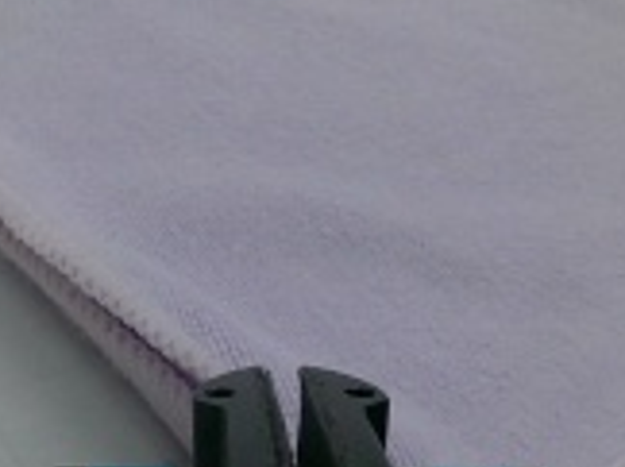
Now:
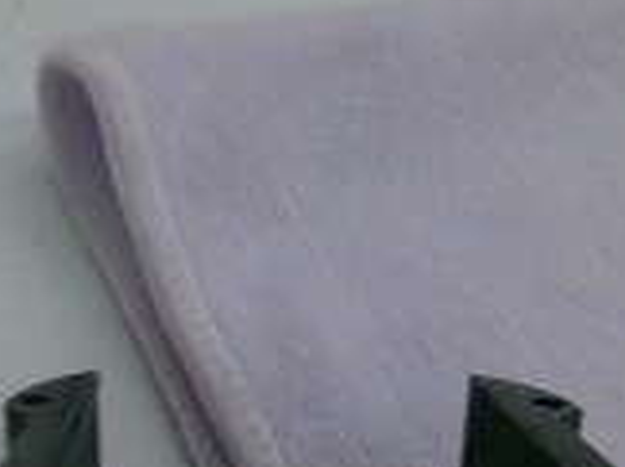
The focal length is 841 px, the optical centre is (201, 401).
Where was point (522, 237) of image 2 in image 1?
out of view
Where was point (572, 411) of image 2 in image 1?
on the gripper
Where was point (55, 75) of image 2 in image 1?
out of view
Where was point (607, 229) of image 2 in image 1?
out of view
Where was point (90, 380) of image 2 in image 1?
on the gripper
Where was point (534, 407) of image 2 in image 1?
on the gripper
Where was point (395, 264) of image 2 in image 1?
out of view
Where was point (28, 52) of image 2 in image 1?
out of view
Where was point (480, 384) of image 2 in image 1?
on the gripper
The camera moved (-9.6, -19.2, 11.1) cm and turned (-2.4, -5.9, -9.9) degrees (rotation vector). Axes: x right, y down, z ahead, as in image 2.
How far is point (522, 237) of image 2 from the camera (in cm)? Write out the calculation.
In image 1: out of view, so can't triangulate
Estimated depth ≈ 14.0 cm
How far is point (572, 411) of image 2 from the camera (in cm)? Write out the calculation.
In image 1: it moves with the camera, so can't triangulate
Estimated depth ≈ 9.0 cm
